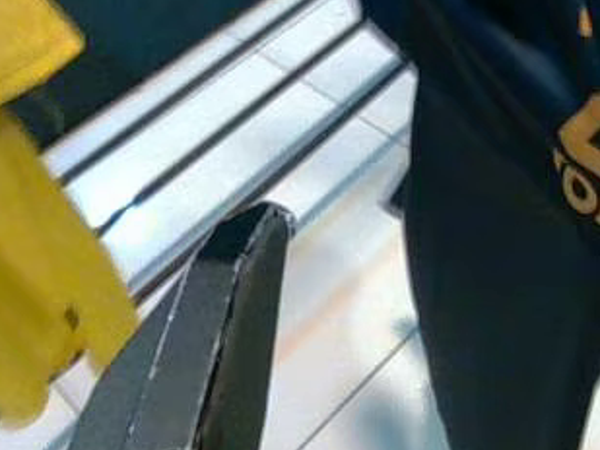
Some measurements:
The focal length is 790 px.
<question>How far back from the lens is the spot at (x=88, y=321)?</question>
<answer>57.3 centimetres</answer>
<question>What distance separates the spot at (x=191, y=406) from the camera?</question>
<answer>7.5 centimetres</answer>
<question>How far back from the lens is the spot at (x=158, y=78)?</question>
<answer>118.9 centimetres</answer>
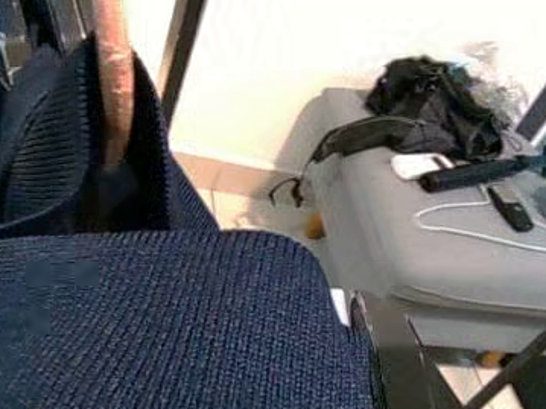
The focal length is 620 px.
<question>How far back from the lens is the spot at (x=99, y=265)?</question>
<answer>8.2 centimetres</answer>
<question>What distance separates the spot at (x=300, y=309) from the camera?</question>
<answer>7.2 centimetres</answer>
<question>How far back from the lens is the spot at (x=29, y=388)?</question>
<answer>6.5 centimetres</answer>
